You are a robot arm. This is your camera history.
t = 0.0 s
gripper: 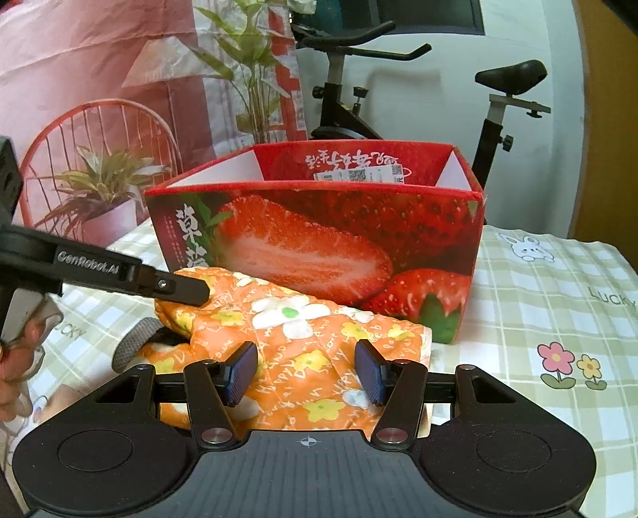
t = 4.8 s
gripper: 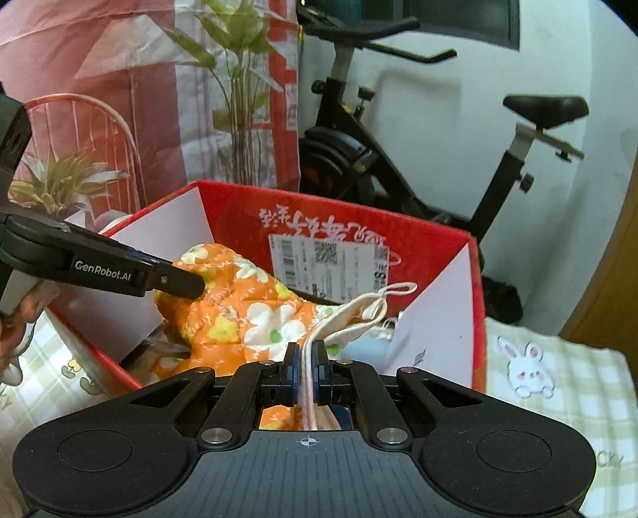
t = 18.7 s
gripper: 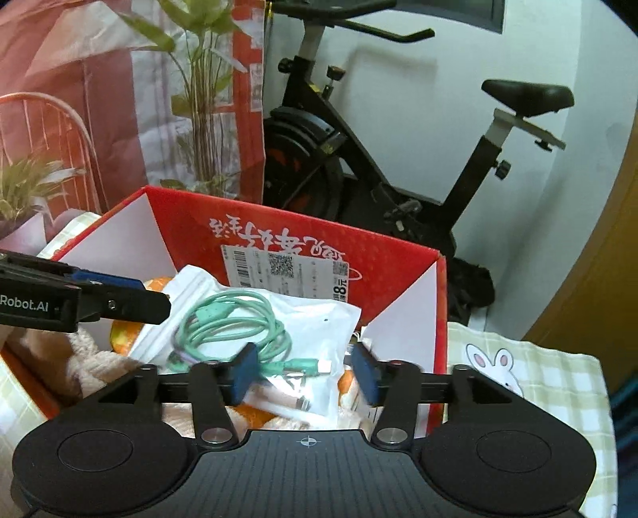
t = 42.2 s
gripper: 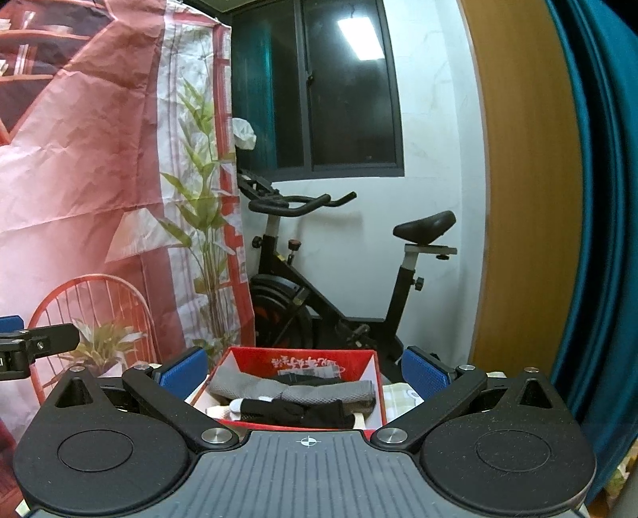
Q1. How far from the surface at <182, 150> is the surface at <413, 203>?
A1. Around 99.0 centimeters

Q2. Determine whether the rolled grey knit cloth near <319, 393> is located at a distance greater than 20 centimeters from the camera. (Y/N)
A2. Y

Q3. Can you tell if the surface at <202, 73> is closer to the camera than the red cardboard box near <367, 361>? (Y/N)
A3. N

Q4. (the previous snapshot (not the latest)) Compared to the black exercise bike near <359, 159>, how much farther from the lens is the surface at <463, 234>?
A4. Around 21.1 centimeters

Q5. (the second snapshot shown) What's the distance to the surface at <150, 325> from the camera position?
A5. Around 27.4 centimeters

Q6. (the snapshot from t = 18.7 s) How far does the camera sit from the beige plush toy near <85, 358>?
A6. Around 15.8 centimeters

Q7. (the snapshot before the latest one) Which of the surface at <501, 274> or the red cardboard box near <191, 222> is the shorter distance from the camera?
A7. The red cardboard box near <191, 222>

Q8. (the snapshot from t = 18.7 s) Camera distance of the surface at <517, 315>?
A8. Around 67.7 centimeters

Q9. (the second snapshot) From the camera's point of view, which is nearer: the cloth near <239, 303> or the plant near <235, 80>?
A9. The cloth

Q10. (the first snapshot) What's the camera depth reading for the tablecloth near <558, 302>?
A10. Around 23.3 centimeters

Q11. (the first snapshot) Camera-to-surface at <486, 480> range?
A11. Around 3.8 centimeters

